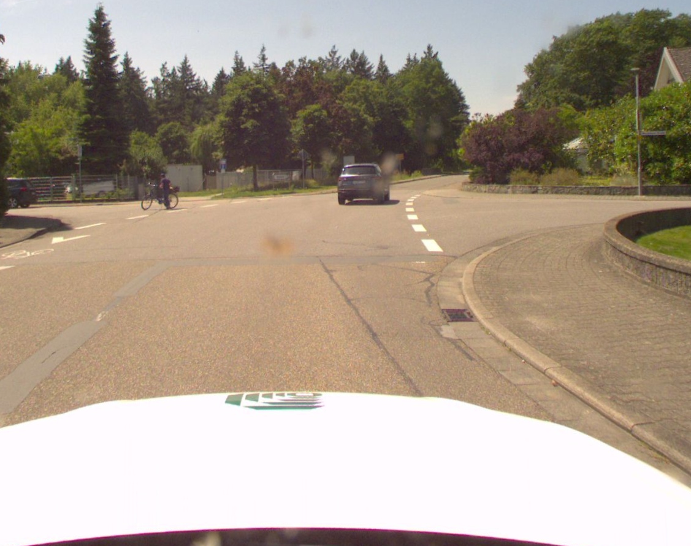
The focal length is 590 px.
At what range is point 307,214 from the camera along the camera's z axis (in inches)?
752

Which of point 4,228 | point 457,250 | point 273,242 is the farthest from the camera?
point 4,228

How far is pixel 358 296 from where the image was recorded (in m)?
7.33

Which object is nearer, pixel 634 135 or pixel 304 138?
pixel 634 135

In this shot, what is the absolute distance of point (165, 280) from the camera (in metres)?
8.17

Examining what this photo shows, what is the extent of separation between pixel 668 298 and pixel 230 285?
495 cm

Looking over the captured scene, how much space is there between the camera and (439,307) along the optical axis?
6.99 m

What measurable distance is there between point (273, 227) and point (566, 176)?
18.9 meters

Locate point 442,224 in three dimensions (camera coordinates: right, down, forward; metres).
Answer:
(2.28, -1.22, 15.01)

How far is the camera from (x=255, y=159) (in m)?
44.1

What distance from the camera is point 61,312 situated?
6.45 meters

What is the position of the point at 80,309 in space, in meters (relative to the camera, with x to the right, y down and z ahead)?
(-3.05, 0.42, 6.60)

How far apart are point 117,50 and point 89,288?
3751 centimetres

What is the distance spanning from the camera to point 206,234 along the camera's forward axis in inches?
535

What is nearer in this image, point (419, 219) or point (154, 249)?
point (154, 249)

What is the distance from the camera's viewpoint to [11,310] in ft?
21.9

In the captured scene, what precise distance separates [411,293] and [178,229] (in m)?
9.22

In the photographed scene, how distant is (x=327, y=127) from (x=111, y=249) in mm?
39984

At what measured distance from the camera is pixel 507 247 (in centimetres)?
1107

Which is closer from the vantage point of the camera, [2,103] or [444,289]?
[444,289]

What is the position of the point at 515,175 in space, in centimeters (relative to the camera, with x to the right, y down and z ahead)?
(845, -504, 3155)

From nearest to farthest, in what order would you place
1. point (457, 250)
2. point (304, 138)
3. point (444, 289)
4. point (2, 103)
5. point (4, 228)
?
point (444, 289)
point (457, 250)
point (4, 228)
point (2, 103)
point (304, 138)

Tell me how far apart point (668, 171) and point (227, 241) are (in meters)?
21.7
